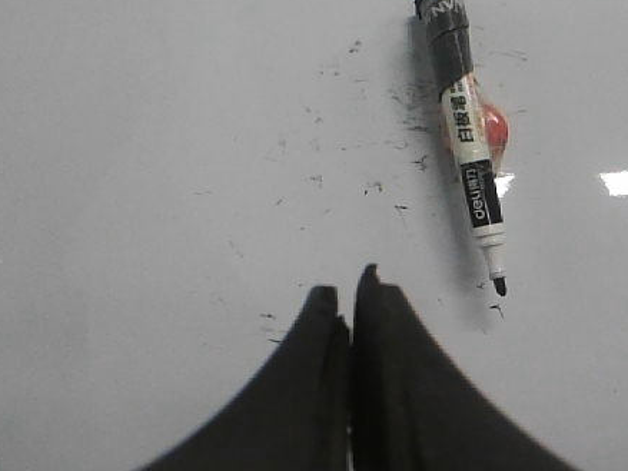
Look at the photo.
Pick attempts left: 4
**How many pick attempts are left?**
There are 4 pick attempts left.

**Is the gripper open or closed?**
Closed or nearly closed

**depth of the uncapped marker seen at column 471, row 156
Answer in metres. Reply in plain English.**
About 0.295 metres from the camera.

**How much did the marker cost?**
Can't tell from the photo

**Camera-to-board seen at column 115, row 80 range in metres? Reply in plain English.**
0.353 metres.

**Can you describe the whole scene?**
A black and white marker with its dark tip showing lies on a pale surface scattered with small dark marks. A rounded red object is partly hidden behind the marker, and dark gripper fingers reach in from the bottom of the view.

